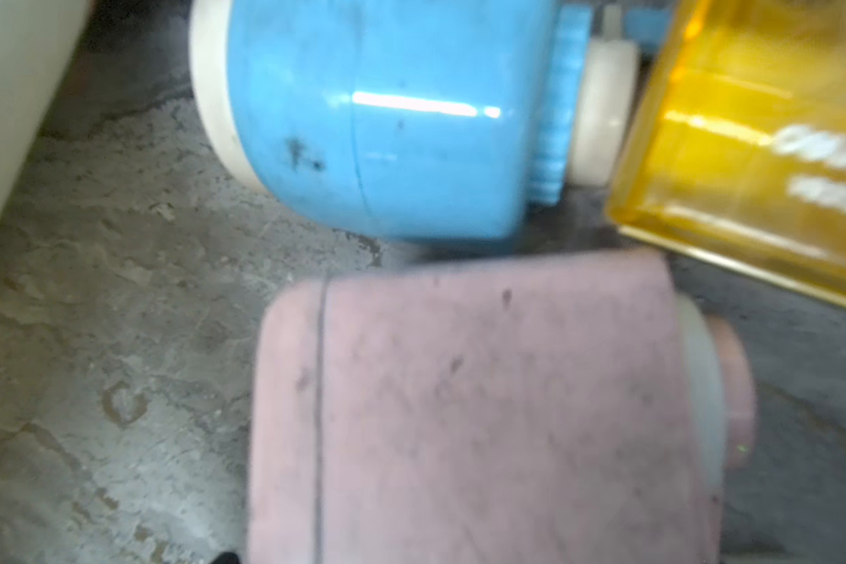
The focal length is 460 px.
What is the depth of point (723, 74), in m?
0.061
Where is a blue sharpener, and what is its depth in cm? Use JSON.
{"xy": [380, 78], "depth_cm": 7.3}
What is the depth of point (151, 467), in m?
0.122
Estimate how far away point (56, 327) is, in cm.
13.2
